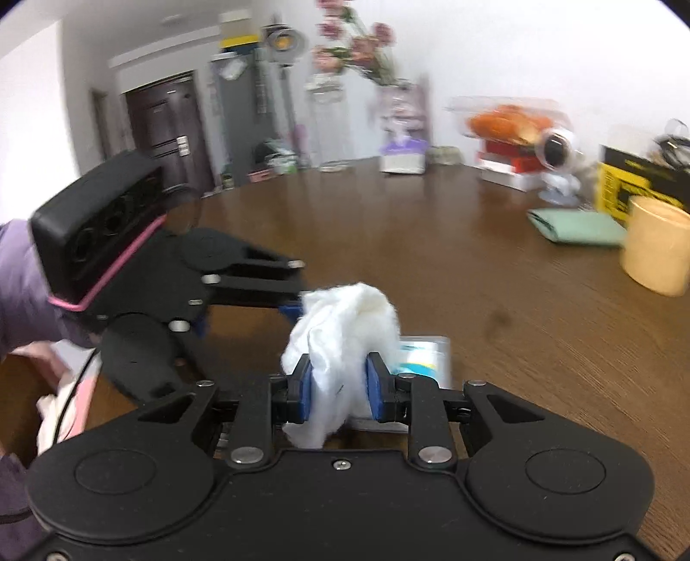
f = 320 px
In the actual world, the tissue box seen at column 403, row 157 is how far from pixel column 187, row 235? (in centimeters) 62.7 centimeters
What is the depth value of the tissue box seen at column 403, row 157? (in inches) 28.0 inches
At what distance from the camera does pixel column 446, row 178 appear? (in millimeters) 669 millimeters
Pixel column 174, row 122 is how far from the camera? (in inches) 137.5 inches
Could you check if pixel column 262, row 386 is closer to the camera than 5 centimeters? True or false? false
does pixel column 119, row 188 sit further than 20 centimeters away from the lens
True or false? false
